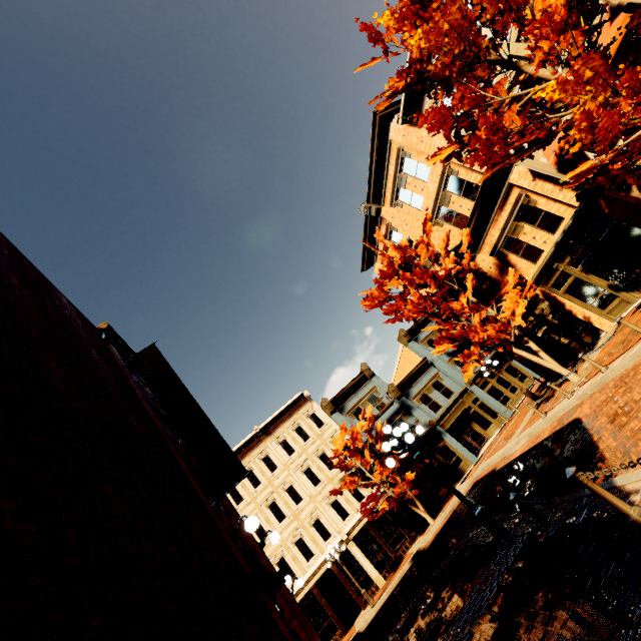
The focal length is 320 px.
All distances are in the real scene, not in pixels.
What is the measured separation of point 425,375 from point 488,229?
1541 centimetres

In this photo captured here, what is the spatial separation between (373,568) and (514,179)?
23906mm

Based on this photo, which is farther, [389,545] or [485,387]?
[485,387]

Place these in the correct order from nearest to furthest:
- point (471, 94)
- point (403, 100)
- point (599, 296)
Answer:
1. point (471, 94)
2. point (599, 296)
3. point (403, 100)

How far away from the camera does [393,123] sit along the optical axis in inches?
687

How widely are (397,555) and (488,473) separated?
366 inches

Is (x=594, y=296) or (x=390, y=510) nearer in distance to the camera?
(x=594, y=296)

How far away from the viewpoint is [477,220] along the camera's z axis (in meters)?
16.8

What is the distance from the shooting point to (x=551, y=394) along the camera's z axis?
16609 millimetres

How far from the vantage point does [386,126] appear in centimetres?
1808

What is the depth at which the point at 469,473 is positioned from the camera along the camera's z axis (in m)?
24.2

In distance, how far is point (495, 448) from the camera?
20.5m

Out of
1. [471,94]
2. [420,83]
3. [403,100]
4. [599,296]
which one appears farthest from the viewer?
[403,100]

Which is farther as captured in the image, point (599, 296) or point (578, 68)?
point (599, 296)

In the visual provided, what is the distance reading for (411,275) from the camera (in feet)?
52.8

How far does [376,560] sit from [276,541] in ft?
53.3

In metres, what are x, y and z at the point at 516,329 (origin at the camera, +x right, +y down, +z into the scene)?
(8.83, 0.38, 14.45)

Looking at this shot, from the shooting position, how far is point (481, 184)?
15.3 meters

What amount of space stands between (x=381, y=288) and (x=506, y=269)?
6.93 metres

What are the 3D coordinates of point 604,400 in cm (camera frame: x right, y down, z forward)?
(815, 229, 920)

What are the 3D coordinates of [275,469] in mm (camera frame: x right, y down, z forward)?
(-3470, 11580, 24953)

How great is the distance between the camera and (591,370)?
41.5ft

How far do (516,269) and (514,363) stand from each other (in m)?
15.1
